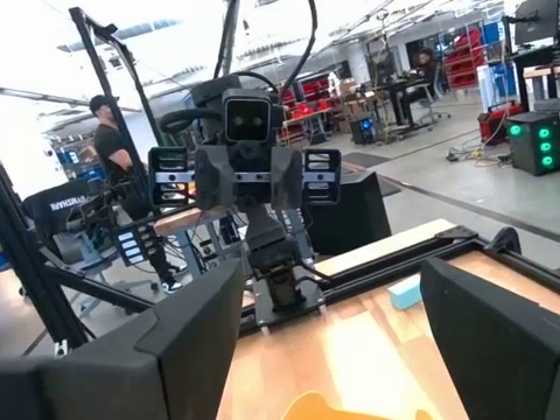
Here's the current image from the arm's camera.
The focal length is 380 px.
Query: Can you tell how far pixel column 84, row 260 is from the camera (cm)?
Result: 243.3 centimeters
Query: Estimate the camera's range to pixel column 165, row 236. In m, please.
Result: 1.953 meters
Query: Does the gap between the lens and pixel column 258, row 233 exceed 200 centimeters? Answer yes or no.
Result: No
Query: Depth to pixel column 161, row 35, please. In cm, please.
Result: 483.6 centimeters
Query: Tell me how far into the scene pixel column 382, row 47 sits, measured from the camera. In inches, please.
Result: 217.6 inches
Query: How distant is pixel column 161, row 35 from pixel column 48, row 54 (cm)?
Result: 130.9 centimeters
